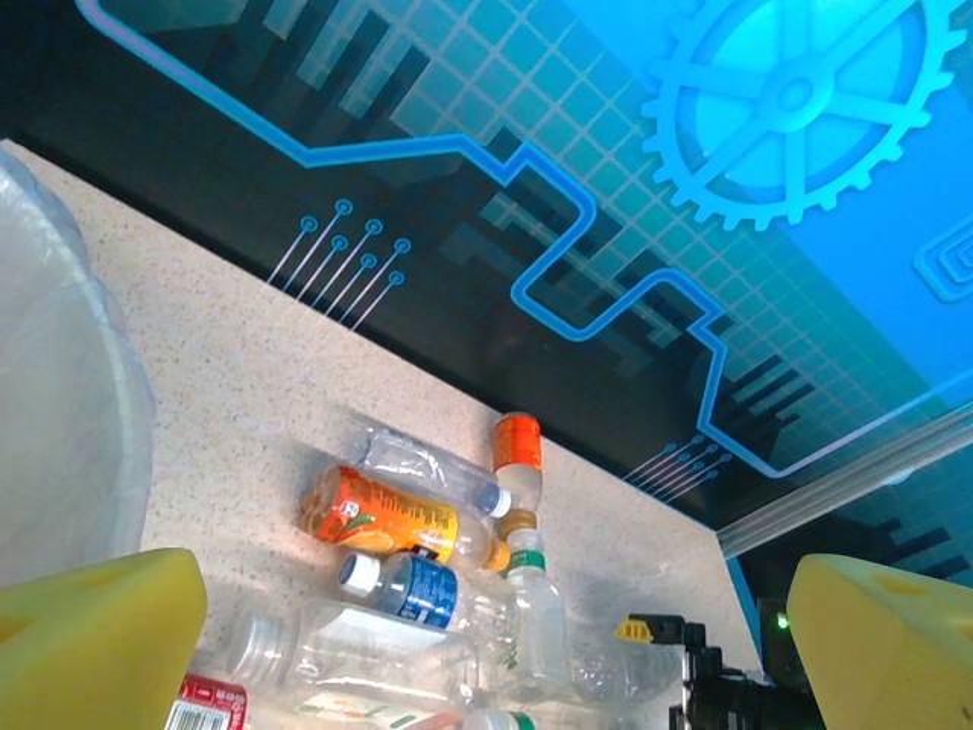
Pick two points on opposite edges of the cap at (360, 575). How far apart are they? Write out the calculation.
True span ≈ 3.0 cm
Endpoints: (341, 569), (377, 581)
Apparent span = √((377 − 341)² + (581 − 569)²) = 38 px
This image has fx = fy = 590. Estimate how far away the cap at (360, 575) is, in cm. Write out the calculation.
Distance from the camera = focal length × true span ÷ apparent span = 590 × 3.0 ÷ 38 = 46.6 cm
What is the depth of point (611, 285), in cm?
69.3
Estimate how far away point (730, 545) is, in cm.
104.3
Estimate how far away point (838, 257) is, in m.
0.678
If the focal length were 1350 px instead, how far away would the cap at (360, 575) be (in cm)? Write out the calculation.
Distance from the camera = focal length × true span ÷ apparent span = 1350 × 3.0 ÷ 38 = 106.6 cm
